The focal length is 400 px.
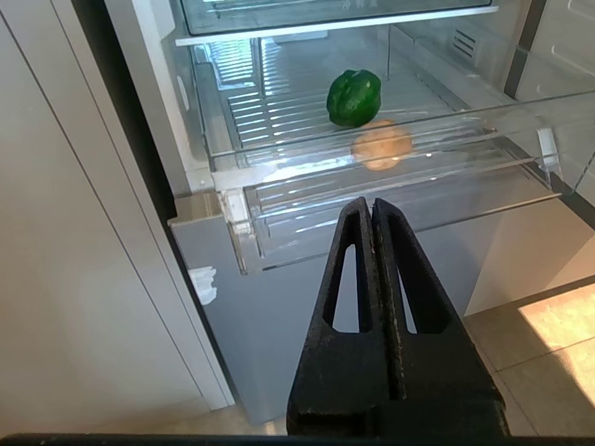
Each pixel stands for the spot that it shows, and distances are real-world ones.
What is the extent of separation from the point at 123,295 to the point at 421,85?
0.670 metres

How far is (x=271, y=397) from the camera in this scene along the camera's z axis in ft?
3.320

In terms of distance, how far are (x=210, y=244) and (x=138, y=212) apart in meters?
0.135

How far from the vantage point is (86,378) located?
2.959ft

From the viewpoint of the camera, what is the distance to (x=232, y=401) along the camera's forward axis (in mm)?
1148

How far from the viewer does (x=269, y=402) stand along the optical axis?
1.033 meters

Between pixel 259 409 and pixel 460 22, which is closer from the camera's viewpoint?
pixel 460 22

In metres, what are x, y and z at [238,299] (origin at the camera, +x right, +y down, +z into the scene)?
(-0.101, 0.134, 0.720)

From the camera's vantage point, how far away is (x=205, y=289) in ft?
2.241

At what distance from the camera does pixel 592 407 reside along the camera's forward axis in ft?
3.399

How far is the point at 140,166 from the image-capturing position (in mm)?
611

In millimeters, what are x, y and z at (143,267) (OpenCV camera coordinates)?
(-270, 78, 738)

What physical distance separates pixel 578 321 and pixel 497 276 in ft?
1.469

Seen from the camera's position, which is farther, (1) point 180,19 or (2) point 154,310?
(2) point 154,310

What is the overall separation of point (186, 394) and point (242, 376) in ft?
0.789

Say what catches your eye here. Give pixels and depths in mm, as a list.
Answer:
- pepper (354, 97): 581 mm

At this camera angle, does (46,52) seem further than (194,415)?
No

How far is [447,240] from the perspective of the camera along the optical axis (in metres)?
0.762
